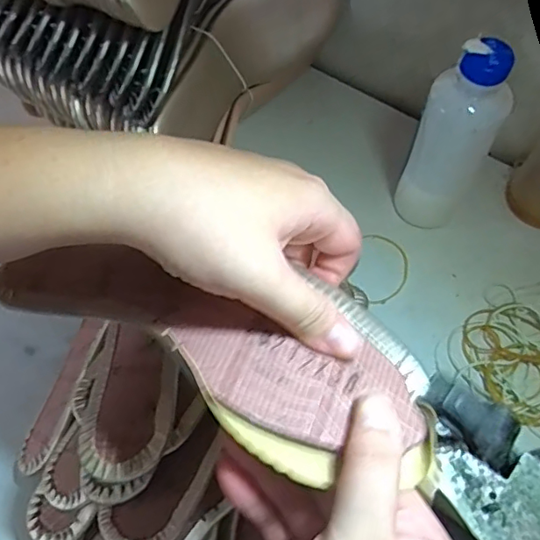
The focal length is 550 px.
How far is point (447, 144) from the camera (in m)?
0.408
